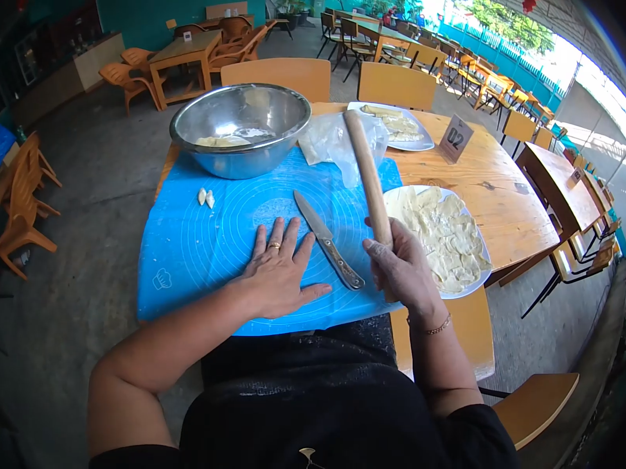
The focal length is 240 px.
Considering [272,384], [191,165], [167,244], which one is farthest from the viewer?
[191,165]

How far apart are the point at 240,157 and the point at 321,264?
23.9 cm

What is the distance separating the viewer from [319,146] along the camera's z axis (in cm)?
44.9

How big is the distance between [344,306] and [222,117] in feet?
1.62

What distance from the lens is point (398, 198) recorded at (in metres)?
0.44

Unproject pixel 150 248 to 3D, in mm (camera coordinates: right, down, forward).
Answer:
(-277, 23, 344)

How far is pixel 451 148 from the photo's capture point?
55.7 cm

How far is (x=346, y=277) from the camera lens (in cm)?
35.2

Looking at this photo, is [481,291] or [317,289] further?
[481,291]

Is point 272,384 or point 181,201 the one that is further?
point 181,201

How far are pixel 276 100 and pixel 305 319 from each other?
40.1 cm

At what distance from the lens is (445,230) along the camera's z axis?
0.43 m

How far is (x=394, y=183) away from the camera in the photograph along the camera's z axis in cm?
48.8

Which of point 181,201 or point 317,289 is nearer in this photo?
point 317,289

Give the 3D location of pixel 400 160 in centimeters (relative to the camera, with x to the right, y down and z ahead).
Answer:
(20.9, -17.6, 52.9)

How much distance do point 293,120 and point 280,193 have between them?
6.16 inches

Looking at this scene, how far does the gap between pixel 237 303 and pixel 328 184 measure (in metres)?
0.29

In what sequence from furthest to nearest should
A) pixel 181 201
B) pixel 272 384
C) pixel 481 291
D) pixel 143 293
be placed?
pixel 481 291, pixel 181 201, pixel 143 293, pixel 272 384

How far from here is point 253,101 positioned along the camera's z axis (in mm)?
425

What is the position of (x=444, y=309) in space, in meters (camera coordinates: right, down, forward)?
(0.171, 0.095, 0.267)

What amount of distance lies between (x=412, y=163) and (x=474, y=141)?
1.381ft

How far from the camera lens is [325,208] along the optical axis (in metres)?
0.43

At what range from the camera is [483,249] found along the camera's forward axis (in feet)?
1.32
